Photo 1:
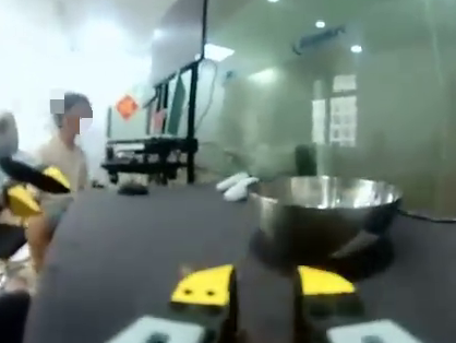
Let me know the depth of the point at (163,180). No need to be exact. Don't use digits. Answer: Sixty-eight inches
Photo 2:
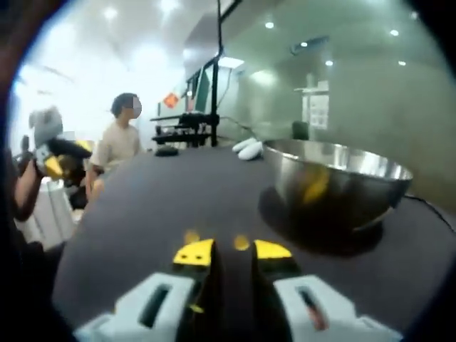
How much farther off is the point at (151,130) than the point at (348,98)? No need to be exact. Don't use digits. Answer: One hundred seventeen inches
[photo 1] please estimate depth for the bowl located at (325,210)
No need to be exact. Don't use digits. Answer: Seven inches
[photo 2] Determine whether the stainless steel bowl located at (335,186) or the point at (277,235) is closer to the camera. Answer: The stainless steel bowl located at (335,186)
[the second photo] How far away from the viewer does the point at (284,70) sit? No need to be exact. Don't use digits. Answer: Twenty-four inches
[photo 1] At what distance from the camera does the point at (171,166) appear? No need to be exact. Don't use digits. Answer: Sixty-seven inches
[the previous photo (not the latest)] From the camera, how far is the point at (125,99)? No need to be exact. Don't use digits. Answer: One hundred forty inches
